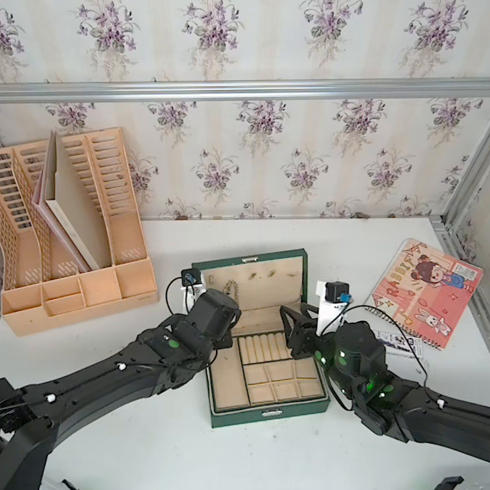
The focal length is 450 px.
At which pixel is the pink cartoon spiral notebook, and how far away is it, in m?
(425, 292), 1.073 m
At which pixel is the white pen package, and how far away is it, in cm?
(396, 345), 97.0 cm
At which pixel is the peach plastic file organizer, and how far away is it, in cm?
(58, 218), 87.6 cm
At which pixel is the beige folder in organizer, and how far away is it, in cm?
(72, 201), 102.9 cm
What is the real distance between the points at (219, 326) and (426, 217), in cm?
87.0
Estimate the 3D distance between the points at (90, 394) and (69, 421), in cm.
4.0
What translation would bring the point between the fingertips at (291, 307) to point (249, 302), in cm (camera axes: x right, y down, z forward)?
-7.4, -0.1, 8.3
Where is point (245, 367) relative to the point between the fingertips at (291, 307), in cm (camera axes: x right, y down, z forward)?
-8.4, 12.6, 5.6
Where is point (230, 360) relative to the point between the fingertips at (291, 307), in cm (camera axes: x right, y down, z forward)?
-11.3, 11.8, 8.0
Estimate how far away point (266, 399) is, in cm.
85.4
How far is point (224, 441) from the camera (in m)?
0.85
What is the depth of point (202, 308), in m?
0.65
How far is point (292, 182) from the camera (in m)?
1.19
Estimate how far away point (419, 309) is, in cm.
104.0
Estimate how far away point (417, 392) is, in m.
0.62
